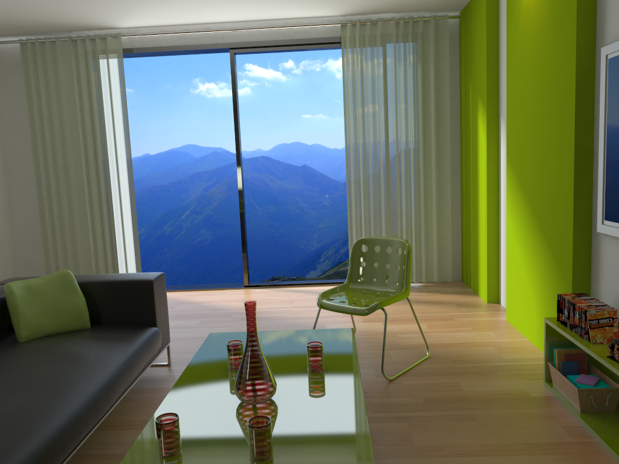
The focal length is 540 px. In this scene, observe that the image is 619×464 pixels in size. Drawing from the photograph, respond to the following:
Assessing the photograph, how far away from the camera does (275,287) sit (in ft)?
18.3

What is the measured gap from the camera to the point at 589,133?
2.86 m

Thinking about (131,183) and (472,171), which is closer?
(472,171)

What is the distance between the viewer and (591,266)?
2.95 meters

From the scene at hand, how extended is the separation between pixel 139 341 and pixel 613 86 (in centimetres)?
275

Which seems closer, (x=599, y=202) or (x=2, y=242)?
(x=599, y=202)

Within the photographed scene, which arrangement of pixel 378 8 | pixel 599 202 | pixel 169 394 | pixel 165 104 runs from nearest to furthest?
1. pixel 169 394
2. pixel 599 202
3. pixel 378 8
4. pixel 165 104

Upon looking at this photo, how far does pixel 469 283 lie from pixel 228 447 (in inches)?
152

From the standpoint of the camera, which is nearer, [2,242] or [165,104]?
[2,242]

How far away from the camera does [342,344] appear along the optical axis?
2.72m

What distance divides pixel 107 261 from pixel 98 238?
0.25 meters

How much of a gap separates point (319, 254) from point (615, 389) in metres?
9.35

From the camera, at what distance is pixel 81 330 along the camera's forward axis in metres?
3.07

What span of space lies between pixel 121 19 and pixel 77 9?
1.40 ft

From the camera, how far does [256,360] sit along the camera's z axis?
206 centimetres

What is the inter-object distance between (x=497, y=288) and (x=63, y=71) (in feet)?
14.9

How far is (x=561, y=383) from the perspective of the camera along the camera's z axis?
2.74 meters

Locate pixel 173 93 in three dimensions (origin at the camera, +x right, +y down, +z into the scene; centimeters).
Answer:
(-282, -287, 1110)

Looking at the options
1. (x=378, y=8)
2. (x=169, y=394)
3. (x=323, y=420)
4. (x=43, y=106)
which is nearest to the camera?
(x=323, y=420)

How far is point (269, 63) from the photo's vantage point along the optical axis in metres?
11.3

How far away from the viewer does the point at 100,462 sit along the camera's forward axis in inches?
93.2

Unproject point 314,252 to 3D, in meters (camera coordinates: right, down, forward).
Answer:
(0.10, 0.46, 11.81)

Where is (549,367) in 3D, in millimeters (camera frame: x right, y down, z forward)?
(1288, 724, 2874)
